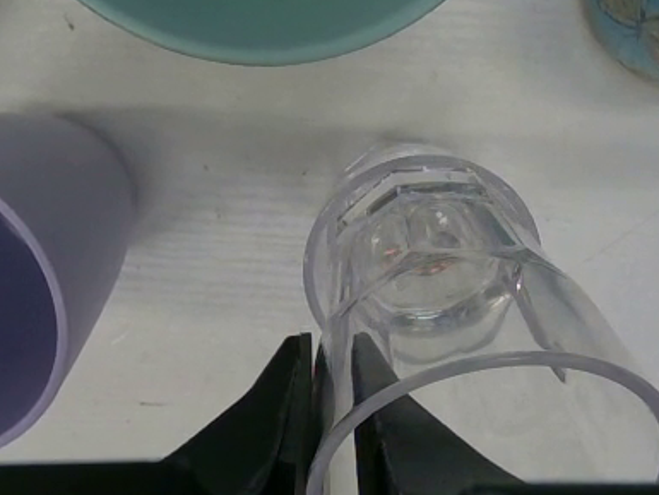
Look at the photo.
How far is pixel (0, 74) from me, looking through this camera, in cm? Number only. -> 22.8
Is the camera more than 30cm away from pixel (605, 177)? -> no
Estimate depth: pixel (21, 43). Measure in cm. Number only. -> 22.5
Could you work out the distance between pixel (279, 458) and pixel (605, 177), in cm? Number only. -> 20.0
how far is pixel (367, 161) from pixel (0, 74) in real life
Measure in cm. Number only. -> 12.8
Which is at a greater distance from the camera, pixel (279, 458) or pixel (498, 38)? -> pixel (498, 38)
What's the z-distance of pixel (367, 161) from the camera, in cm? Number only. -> 23.8
